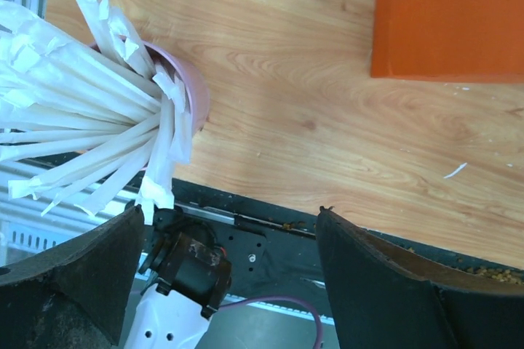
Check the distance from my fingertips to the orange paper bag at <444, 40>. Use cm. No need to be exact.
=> about 23 centimeters
